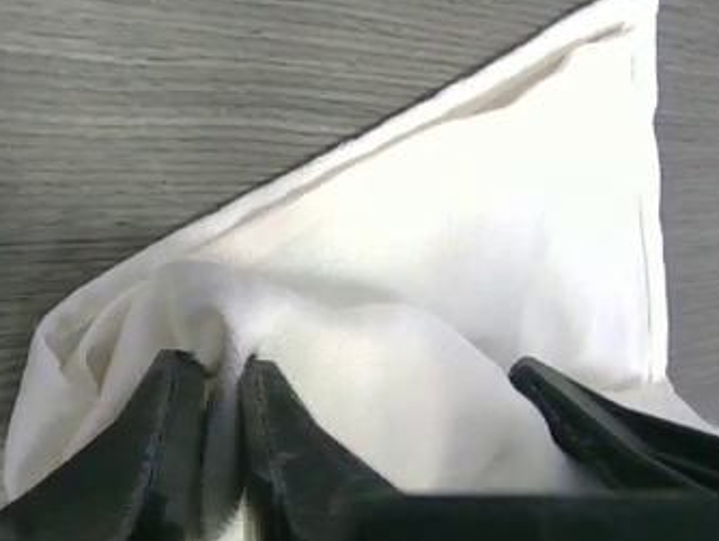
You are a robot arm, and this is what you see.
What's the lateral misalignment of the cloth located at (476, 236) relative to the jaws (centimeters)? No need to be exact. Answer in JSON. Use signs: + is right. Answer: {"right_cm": 6}
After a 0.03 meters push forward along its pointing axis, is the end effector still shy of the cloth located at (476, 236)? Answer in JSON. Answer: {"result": true}
